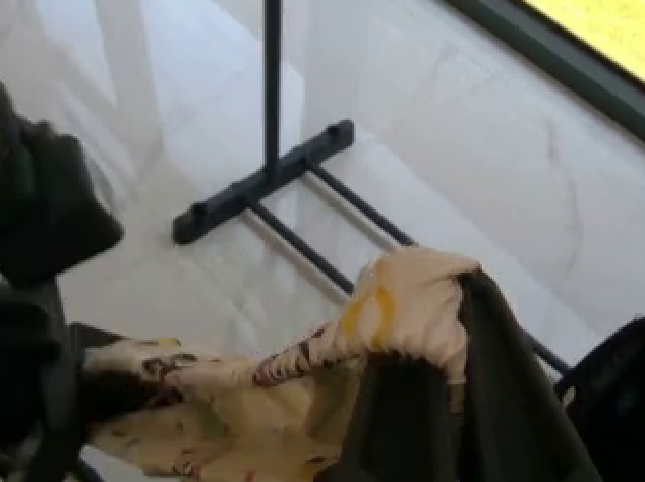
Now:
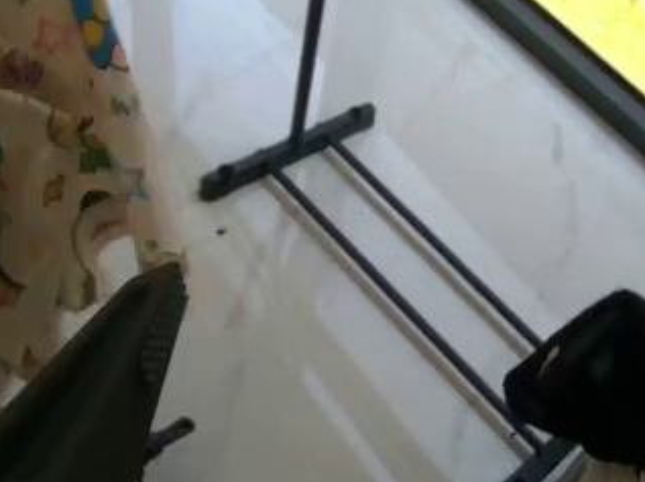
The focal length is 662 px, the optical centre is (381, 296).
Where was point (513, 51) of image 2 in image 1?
[494, 48]
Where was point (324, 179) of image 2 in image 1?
[307, 207]
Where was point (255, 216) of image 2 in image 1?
[236, 256]
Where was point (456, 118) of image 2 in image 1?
[441, 125]
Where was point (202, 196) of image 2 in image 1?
[176, 239]
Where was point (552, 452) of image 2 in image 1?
hidden
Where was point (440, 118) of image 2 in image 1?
[424, 127]
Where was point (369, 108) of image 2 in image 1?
[347, 125]
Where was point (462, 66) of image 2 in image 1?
[442, 69]
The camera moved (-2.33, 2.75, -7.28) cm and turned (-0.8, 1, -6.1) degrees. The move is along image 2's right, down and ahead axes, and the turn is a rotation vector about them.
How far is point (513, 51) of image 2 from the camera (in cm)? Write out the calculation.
Same point in image 1: (494, 48)
Lens distortion: small
With the camera's turn undone = (494, 48) rotated by (0.8, -1, 6.1) degrees = (509, 51)
Parallax in x = 509 − 513 = -4 px, too small to triangulate
Depth by eye ≈ 141.3 cm
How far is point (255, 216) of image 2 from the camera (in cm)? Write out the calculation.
Same point in image 1: (236, 256)
Lens distortion: small
With the camera's turn undone = (236, 256) rotated by (0.8, -1, 6.1) degrees = (229, 231)
Parallax in x = 229 − 255 = -26 px
Pixels from centre = 229 − 381 = -152 px
Depth = (focal length × move right − pixels from centre × move ahead) ÷ parallax = (662 × (-2.33) − (-152) × (-7.28)) ÷ (-26) = (-1542.46 − 1106.56) ÷ (-26) = -2649.02 ÷ (-26) = 101.9 cm
